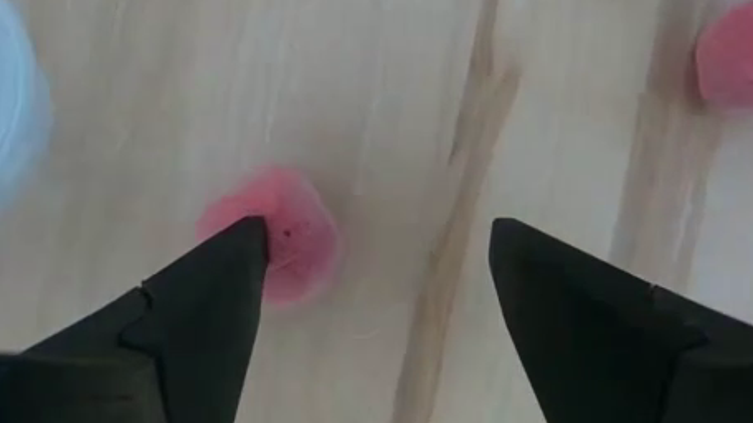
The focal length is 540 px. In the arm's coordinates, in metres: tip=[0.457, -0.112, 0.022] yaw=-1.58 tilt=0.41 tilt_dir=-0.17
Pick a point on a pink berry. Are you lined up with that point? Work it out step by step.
Pink berry: at (278, 230)
Going straight down, the gripper lands at: (363, 234)
Error right in the picture ≈ -0.021 m
Error up in the picture ≈ 0.002 m
Picture right, in the arm's axes = (cos(yaw), sin(yaw)) = (cos(-1.58), sin(-1.58)) = (-0.009, -1.000)
Picture up, in the arm's axes = (-sin(yaw), cos(yaw)) = (1.000, -0.009)
Move = error right × picture right + error up × picture up = -0.021 × (-0.009, -1.000) + 0.002 × (1.000, -0.009) = (0.002, 0.021) m
Goal = tip + move = (0.457, -0.112) + (0.002, 0.021) = (0.459, -0.091) m
Length of the move = √(0.002² + 0.021²) = 0.021 m
Lined up (within 0.02 m)? 0.021 ≥ 0.02, so no
